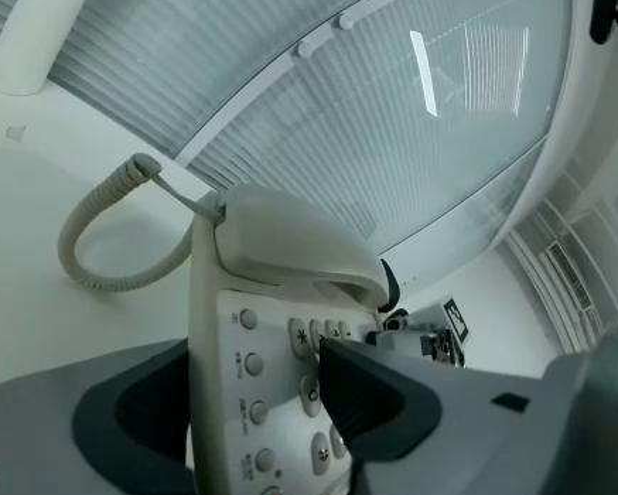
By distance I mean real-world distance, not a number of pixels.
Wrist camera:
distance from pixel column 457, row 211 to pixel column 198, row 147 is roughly 138.4 centimetres
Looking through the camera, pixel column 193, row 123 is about 35.5 centimetres away.
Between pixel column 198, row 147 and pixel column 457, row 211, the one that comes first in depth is pixel column 198, row 147.
